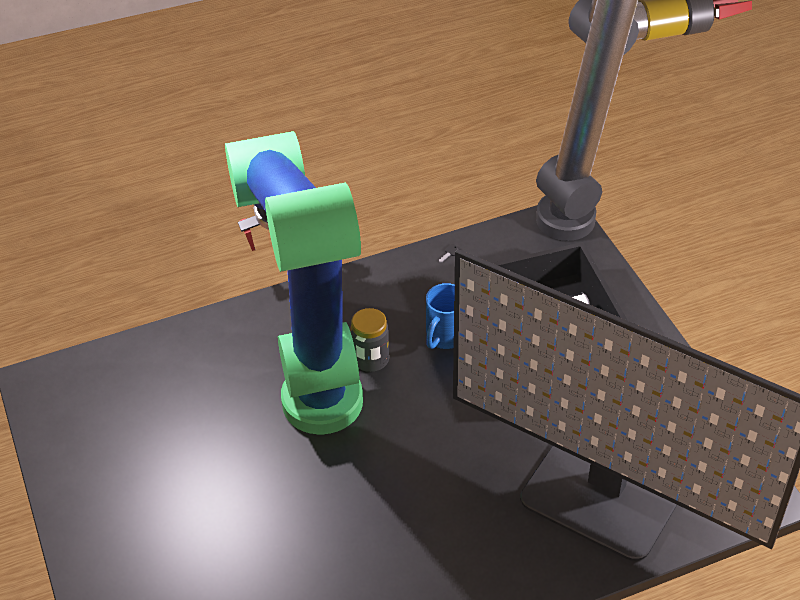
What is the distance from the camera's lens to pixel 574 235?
248.6cm

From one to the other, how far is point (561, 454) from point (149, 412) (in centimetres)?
69.3

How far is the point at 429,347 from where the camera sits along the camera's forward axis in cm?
228.0

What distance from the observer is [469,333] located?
79.28 inches

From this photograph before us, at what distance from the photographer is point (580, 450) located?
2.051 metres

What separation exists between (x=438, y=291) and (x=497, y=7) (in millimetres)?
2430

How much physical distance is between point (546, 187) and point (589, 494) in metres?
0.631

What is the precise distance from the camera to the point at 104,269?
145.72 inches

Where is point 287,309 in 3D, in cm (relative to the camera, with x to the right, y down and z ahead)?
(-20.3, 1.7, 239.5)

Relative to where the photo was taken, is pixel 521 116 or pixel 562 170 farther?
pixel 521 116

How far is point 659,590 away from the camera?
2977mm

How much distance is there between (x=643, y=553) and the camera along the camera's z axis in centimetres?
202.2

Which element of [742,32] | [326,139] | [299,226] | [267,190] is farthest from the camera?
[742,32]

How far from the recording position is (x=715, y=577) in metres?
2.996

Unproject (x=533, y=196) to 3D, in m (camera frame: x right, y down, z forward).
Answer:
(0.389, -0.302, 3.870)

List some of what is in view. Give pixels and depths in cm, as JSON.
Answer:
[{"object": "monitor", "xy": [621, 415], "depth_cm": 193.8}, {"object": "jar", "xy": [370, 339], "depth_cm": 222.7}]

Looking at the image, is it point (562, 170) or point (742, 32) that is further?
point (742, 32)

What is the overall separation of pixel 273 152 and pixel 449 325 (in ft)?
1.437
